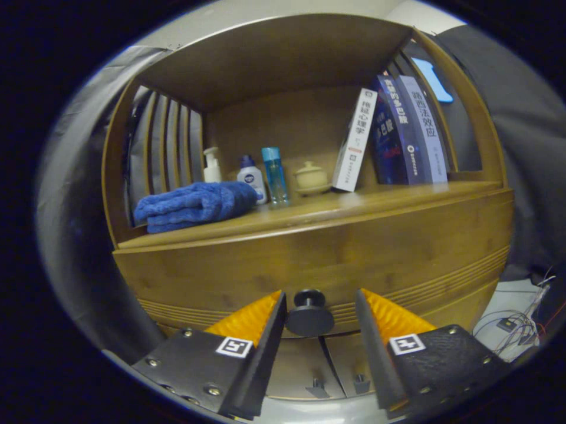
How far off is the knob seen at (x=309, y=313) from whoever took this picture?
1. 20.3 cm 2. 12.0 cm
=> 2
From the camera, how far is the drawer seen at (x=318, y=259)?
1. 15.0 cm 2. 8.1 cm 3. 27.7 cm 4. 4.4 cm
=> 1
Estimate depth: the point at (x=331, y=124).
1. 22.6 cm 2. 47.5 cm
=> 2
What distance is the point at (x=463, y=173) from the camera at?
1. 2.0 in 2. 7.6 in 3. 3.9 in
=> 2
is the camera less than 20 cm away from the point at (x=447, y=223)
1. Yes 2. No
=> 1
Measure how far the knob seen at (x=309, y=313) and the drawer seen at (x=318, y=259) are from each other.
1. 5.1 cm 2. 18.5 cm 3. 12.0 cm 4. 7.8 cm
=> 1
